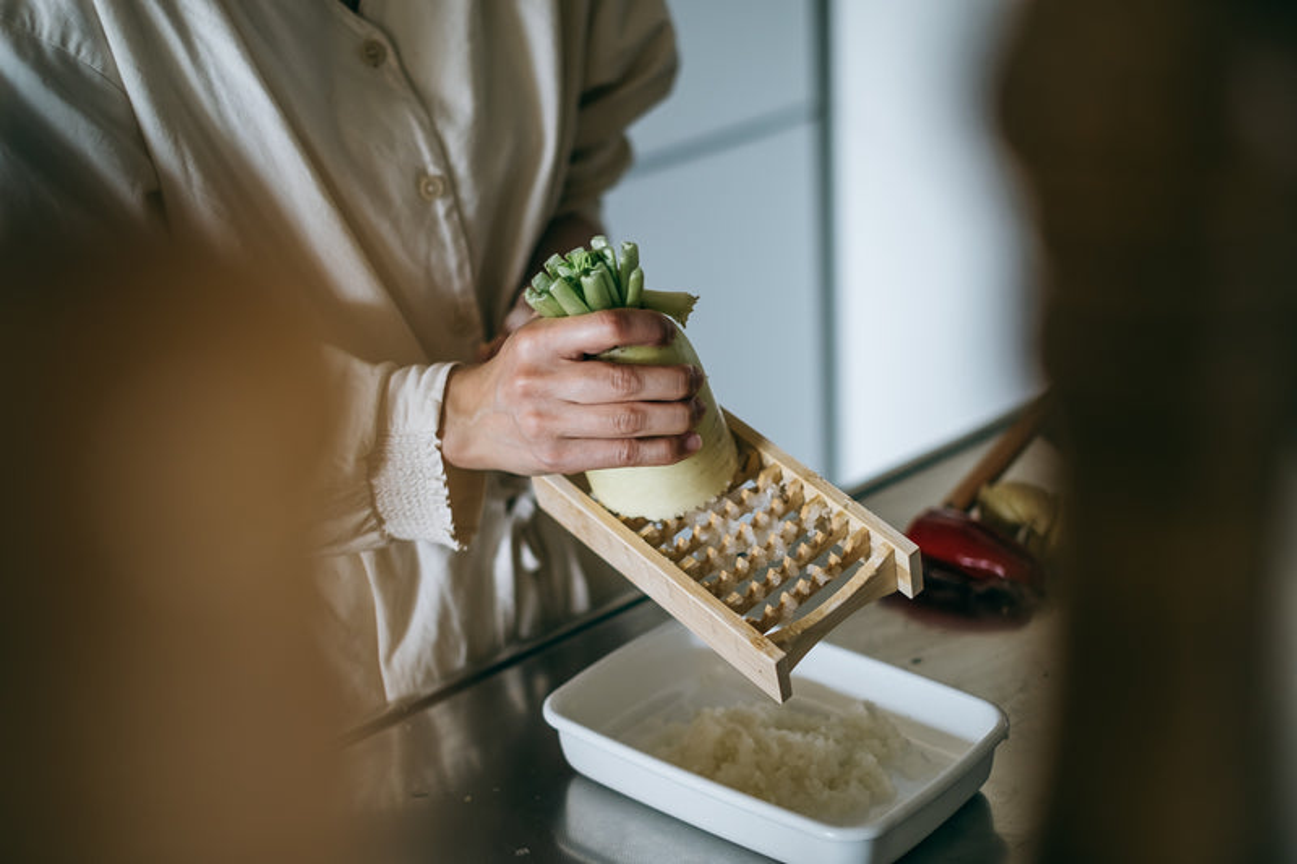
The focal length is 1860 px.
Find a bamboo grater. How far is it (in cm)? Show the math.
Location: (751, 558)
Edge pixels: (537, 500), (920, 587)
Size in pixels = √((920 − 537)² + (587 − 500)²) = 393 px
Physical size ≈ 20.0 cm
Depth = focal length × physical size ÷ size in pixels = 1860 × 20.0 ÷ 393 = 94.7 cm
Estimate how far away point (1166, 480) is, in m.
0.666
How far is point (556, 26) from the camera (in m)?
1.147
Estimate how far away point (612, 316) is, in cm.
91.7
